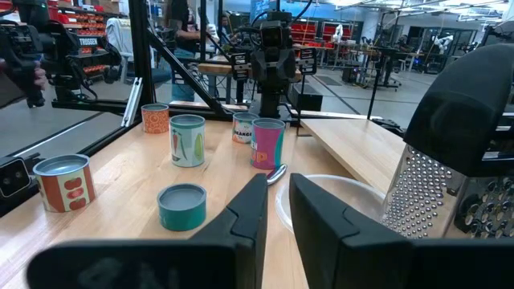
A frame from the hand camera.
- The gripper tips — how far from the pink-labelled can located at [270, 149]?
A) 18cm
B) 79cm
C) 9cm
D) 38cm
- D
